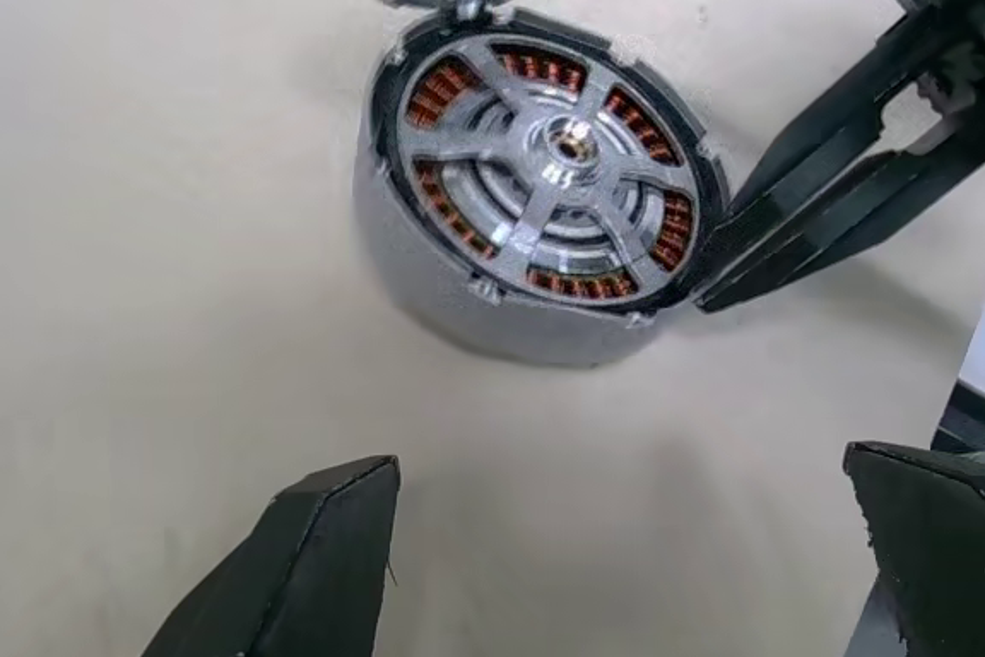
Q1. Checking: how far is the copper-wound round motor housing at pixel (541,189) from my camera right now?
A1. 14.4 centimeters.

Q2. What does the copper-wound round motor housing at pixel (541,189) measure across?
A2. 7.6 centimeters.

